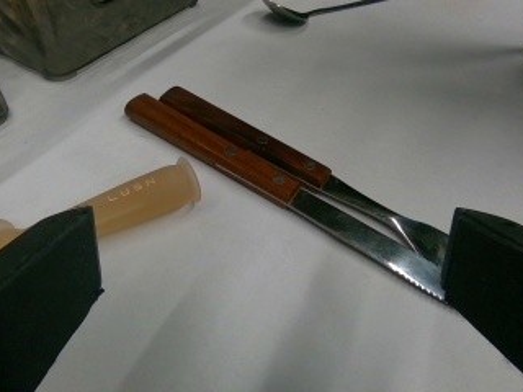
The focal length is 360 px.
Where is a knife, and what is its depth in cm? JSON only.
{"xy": [234, 160], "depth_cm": 16.7}
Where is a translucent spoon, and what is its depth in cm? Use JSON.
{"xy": [152, 195], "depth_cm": 14.4}
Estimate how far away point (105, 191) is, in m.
0.145
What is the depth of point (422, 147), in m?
0.207
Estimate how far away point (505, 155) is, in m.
0.212
